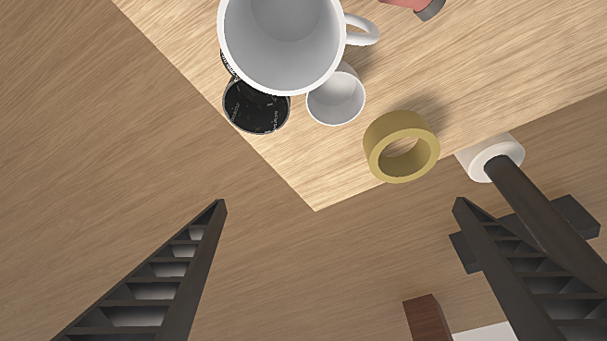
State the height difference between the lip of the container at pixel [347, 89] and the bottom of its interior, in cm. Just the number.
4
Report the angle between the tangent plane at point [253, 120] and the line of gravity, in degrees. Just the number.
2
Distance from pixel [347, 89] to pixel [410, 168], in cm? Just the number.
16
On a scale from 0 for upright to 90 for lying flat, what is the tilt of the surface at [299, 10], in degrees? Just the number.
90
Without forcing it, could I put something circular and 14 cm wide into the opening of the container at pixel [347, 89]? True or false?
False
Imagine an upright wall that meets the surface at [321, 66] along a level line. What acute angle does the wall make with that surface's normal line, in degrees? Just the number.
90
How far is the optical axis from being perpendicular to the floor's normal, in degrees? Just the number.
47
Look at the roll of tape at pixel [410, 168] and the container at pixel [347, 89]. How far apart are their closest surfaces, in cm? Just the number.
5
